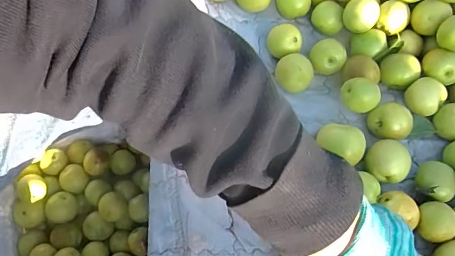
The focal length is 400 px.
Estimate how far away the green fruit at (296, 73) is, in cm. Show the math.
Edges: (294, 53), (294, 93)
Physical span ~ 4.0 cm
Span in the image = 93 - 53 = 40 px
Distance = focal length * physical span / span in the image = 400 * 4.0 / 40 = 40.0 cm
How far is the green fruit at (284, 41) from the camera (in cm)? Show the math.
Edges: (266, 41), (302, 41)
Physical span ~ 3.8 cm
Span in the image = 302 - 266 = 36 px
Distance = focal length * physical span / span in the image = 400 * 3.8 / 36 = 42.2 cm
